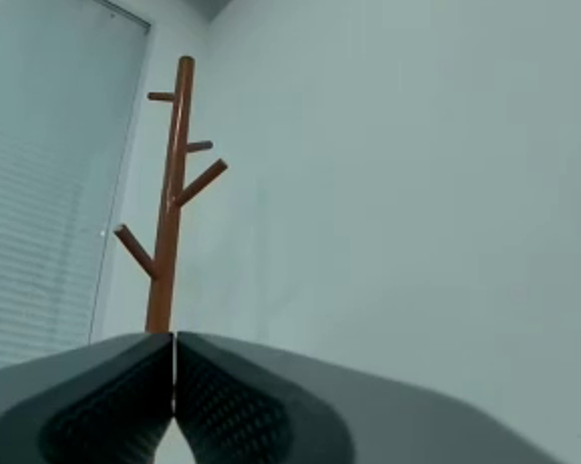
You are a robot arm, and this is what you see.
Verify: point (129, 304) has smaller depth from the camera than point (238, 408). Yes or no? no
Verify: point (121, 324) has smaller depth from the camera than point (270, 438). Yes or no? no
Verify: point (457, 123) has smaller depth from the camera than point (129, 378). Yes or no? no
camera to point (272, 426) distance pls 7.2 centimetres
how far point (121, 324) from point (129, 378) 65.0 centimetres
